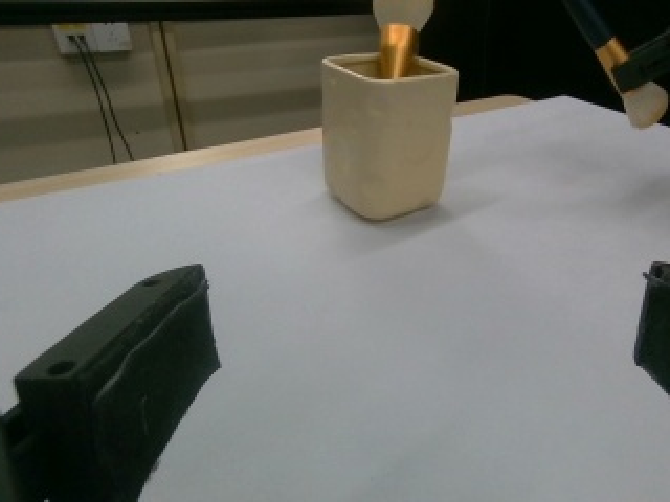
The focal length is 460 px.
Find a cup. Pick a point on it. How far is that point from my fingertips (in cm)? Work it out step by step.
Where the fingertips would meet: pixel (418, 280), depth ≈ 11.4 cm
Cup: pixel (388, 132), depth ≈ 30.9 cm
Ahead = object depth - fingertip depth = 30.9 - 11.4 = 19.5 cm
Right of the fingertips ≈ -0.4 cm
Down from the fingertips ≈ -8.8 cm
Straight-line distance = sqrt(ahead^2 + right^2 + down^2) = sqrt(19.5^2 + (-0.4)^2 + (-8.8)^2) = 21.4 cm
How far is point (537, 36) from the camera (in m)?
1.305
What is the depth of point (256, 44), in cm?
146.7
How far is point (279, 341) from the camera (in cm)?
24.5
